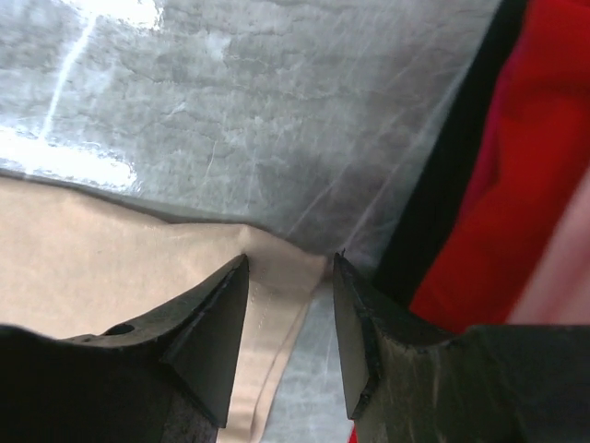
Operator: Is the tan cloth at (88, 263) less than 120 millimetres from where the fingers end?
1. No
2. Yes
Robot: 2
